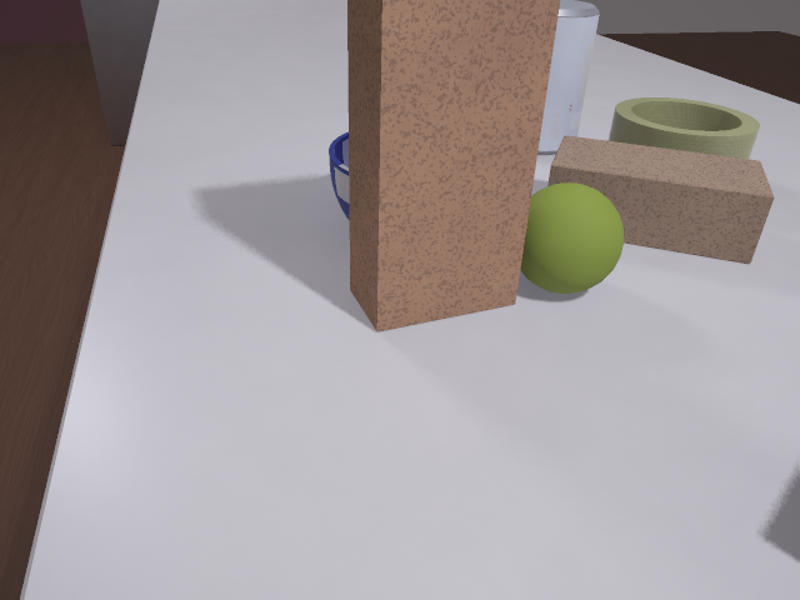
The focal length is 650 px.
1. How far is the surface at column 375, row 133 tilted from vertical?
~0 degrees
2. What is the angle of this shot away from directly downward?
~58 degrees
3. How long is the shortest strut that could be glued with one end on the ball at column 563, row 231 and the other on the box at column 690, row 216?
~4.0 cm
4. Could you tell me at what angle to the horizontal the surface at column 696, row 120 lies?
~90 degrees
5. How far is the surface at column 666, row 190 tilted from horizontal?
~90 degrees
